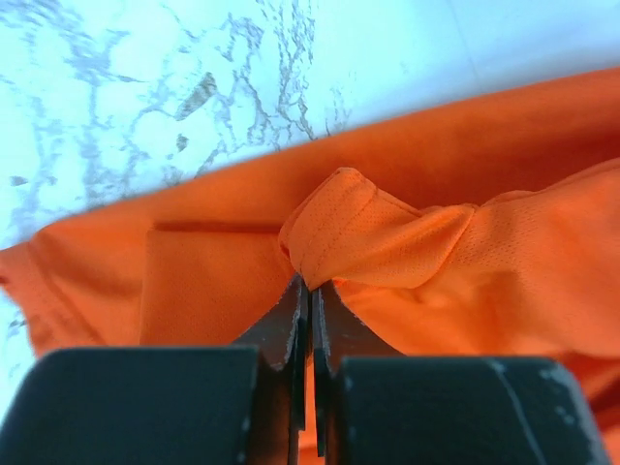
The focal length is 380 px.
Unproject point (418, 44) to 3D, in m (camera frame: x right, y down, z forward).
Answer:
(0.042, -0.077, 0.153)

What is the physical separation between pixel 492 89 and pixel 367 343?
0.127m

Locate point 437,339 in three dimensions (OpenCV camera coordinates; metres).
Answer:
(0.052, 0.045, 0.162)

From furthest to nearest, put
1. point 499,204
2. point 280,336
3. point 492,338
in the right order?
point 492,338 → point 499,204 → point 280,336

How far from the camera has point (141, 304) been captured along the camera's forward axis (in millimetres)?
175

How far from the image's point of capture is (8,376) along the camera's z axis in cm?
23.0

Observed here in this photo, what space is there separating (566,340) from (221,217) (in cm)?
14.9

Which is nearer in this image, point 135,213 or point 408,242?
point 408,242

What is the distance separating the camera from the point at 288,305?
0.352 feet

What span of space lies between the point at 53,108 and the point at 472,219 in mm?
193

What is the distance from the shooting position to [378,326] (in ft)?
0.533

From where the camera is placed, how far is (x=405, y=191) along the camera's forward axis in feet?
0.543

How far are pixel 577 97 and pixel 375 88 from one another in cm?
7.7

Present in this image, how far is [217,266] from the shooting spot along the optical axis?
0.171m

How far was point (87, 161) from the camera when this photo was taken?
0.605 ft

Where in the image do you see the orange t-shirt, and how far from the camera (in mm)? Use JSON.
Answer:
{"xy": [373, 237], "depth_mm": 131}

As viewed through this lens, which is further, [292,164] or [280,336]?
[292,164]

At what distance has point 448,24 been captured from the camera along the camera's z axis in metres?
0.150
